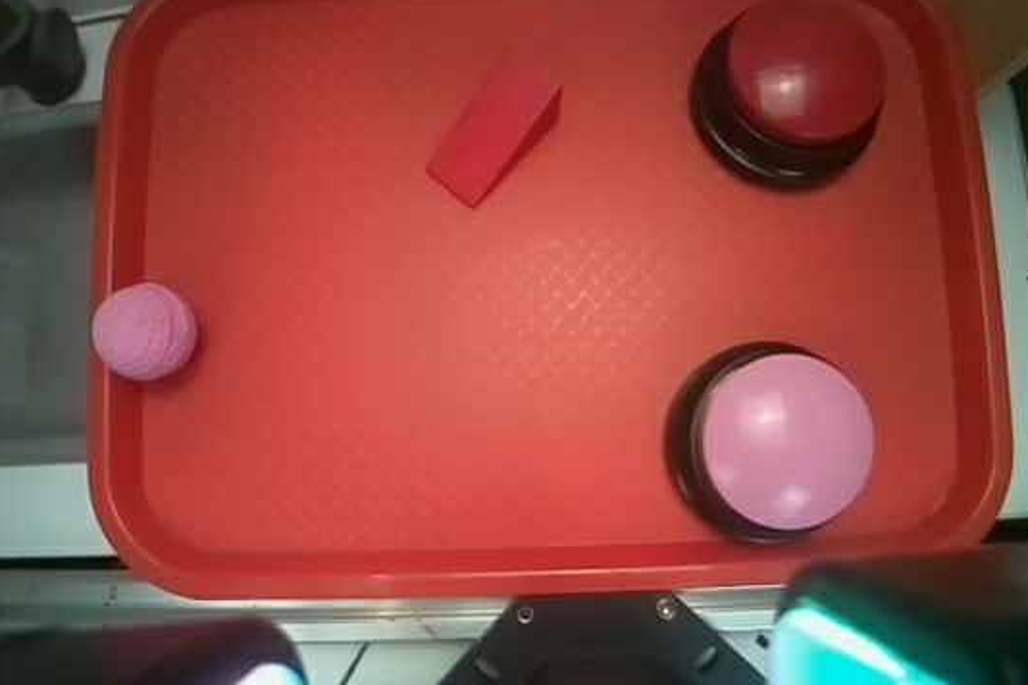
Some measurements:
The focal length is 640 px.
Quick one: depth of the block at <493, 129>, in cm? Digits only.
28.0
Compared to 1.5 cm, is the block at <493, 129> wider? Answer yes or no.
Yes.
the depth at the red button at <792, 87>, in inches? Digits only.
10.3
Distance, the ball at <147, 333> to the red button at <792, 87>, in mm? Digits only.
292
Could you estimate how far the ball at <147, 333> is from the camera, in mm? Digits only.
261
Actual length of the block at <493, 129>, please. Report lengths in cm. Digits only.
6.6
